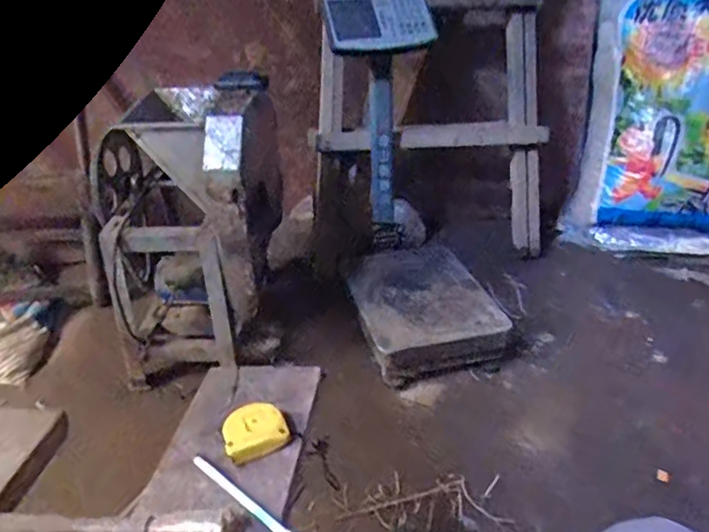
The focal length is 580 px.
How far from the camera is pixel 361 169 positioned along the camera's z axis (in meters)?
1.580

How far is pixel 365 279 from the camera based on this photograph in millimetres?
1366

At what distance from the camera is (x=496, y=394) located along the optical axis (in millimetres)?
1264

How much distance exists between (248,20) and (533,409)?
1.236 metres

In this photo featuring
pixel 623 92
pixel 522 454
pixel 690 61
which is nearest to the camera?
pixel 522 454

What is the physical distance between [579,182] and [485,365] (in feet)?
2.489

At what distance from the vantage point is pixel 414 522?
0.970 meters

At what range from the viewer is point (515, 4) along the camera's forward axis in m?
1.634

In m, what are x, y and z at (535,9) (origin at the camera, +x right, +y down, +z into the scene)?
(0.505, -0.716, 1.622)

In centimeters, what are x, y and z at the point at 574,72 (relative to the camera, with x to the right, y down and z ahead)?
(64.5, -56.6, 170.3)

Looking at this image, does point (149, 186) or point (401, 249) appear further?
point (401, 249)

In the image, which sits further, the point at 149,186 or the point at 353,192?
the point at 353,192

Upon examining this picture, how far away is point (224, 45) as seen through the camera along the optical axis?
1.636m

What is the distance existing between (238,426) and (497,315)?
0.877 metres

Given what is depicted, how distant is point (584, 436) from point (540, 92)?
974 millimetres

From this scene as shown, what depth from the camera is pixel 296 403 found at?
0.617 meters

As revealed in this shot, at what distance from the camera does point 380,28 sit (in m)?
1.392

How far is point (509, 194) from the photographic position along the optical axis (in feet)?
5.380

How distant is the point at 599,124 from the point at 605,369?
0.719 meters

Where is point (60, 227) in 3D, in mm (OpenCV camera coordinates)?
(-779, -102, 1539)

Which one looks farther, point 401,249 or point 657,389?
point 401,249

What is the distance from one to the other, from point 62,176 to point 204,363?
0.665m

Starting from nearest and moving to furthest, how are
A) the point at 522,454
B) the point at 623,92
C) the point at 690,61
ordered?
the point at 522,454 → the point at 690,61 → the point at 623,92
